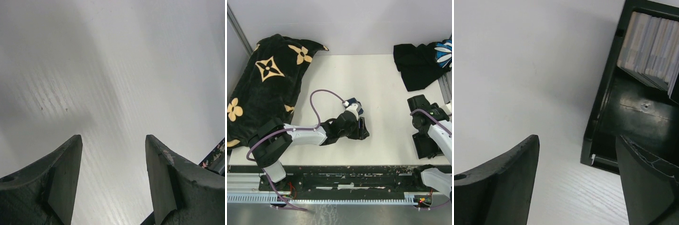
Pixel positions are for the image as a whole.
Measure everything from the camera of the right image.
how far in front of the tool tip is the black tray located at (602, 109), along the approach Something like 5.5 cm.
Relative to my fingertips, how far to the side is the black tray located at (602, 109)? Should be 2.6 cm right.
